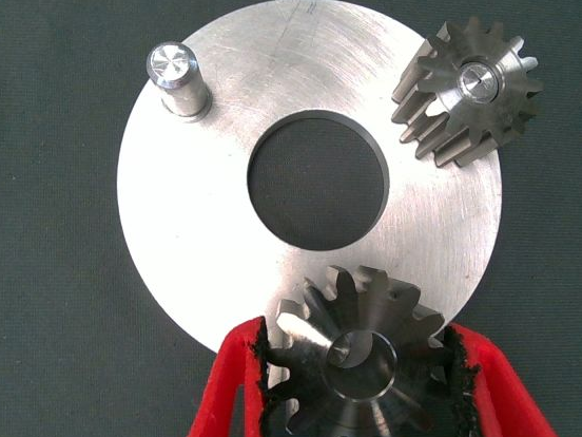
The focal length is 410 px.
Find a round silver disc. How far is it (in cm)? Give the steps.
Position in the image: (282, 60)
Edges: (285, 0), (321, 283)
Size in the image = √((321 - 285)² + (283 - 0)²) = 285 px
Actual size ≈ 10.2 cm
Depth = focal length · actual size / size in the image = 410 · 10.2 / 285 = 14.7 cm
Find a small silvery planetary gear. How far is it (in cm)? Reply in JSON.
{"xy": [464, 92], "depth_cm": 12.3}
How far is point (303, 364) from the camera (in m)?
0.088
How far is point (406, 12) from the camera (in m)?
0.161
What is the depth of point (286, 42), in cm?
14.6
